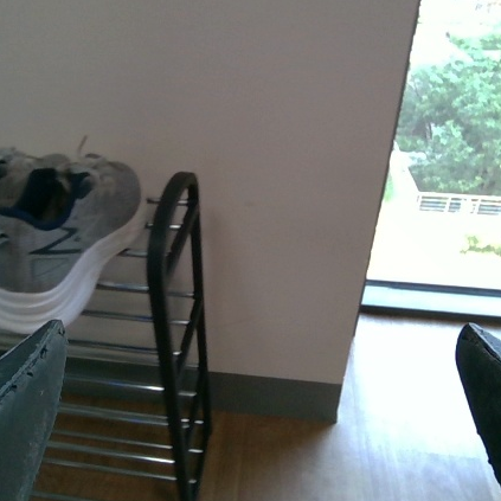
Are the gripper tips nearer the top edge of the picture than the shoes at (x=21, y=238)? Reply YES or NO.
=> NO
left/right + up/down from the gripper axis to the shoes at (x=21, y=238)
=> 16.6 centimeters left, then 12.0 centimeters down
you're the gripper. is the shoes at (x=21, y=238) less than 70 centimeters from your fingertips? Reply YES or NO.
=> YES
